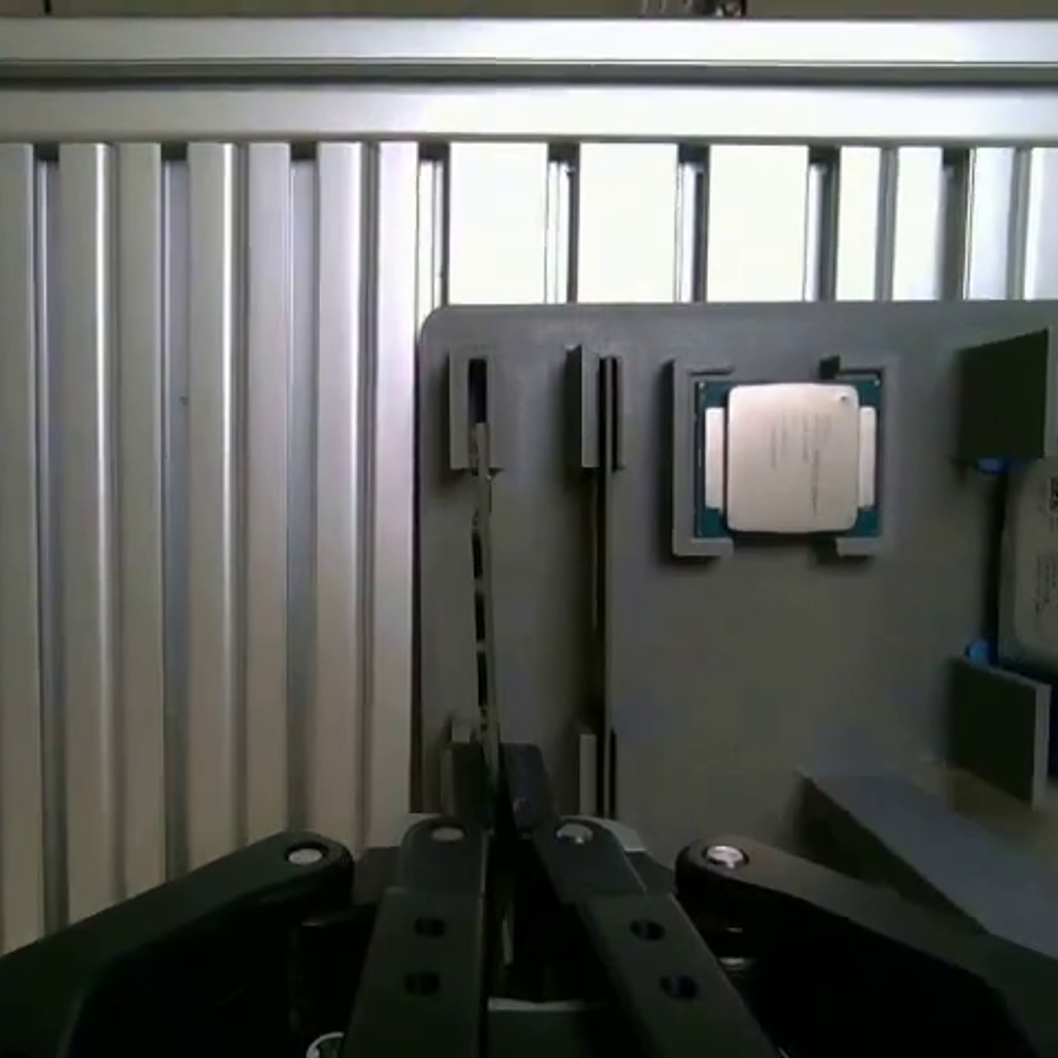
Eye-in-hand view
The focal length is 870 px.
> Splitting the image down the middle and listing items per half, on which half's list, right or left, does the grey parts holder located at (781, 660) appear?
Right
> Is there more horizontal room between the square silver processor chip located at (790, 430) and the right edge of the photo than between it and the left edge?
No
